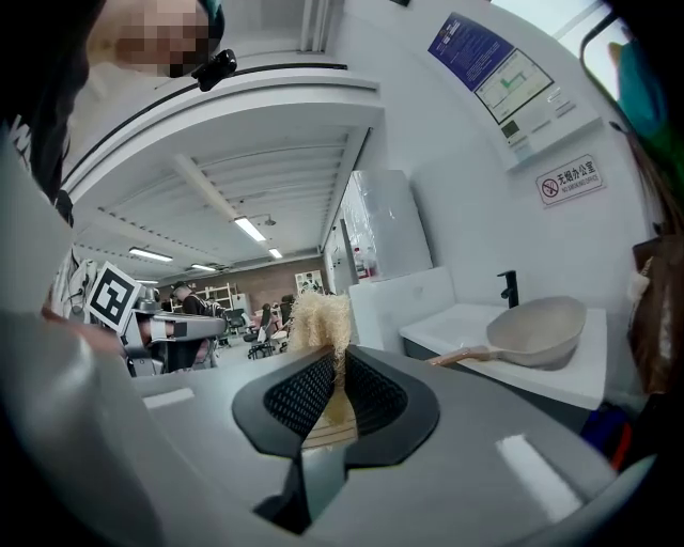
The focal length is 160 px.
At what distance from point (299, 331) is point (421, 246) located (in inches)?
37.32

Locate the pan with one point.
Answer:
(541, 329)

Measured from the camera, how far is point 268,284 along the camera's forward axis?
163.01 inches

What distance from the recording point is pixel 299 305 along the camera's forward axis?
123 mm

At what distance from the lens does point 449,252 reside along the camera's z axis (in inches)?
32.65

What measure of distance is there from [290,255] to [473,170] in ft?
13.91

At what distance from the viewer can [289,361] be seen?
0.08 metres

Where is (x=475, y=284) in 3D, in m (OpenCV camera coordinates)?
(0.674, 0.091, 0.692)

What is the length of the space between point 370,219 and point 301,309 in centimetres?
81.6

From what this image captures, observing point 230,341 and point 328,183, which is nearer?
point 328,183

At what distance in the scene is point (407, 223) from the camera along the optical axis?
0.91 meters

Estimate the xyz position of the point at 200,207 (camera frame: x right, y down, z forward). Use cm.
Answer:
(-231.1, -95.9, 203.1)

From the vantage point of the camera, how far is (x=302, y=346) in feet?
0.38

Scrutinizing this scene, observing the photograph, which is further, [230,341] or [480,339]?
[230,341]

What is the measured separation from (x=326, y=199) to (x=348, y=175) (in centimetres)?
103.4

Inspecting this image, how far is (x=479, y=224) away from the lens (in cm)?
61.9

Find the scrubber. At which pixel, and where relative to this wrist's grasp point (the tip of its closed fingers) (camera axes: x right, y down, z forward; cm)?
(320, 319), offset (-1.0, -1.5, 0.7)

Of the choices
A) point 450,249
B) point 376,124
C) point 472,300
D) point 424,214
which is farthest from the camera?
point 376,124

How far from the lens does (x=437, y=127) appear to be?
0.66 meters
